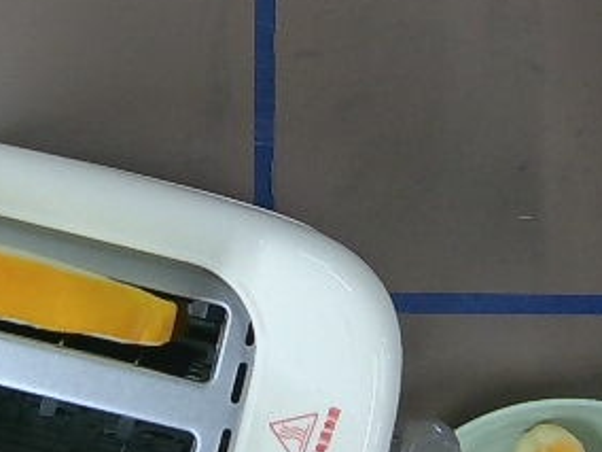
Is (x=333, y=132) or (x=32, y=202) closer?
(x=32, y=202)

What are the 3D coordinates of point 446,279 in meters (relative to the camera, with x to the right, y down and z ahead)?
(0.070, 0.026, 0.484)

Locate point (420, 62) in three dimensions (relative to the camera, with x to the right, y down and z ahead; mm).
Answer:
(58, -79, 476)

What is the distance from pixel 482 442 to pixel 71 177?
25.6 centimetres

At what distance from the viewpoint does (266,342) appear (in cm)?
31.5

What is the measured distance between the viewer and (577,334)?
1.603 ft

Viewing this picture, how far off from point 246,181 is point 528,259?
0.142 metres

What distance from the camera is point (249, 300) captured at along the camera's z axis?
31.5cm

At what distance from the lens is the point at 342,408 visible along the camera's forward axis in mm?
316

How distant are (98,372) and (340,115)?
20.6cm

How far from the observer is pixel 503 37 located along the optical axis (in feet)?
1.565

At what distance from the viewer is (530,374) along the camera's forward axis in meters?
0.489

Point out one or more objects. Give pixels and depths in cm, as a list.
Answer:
- red triangle warning sticker (299, 431): 31.6 cm

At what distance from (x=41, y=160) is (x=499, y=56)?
0.245m

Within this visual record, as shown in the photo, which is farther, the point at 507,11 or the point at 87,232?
the point at 507,11

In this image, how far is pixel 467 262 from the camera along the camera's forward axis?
0.484m

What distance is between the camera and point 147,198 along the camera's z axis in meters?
0.321
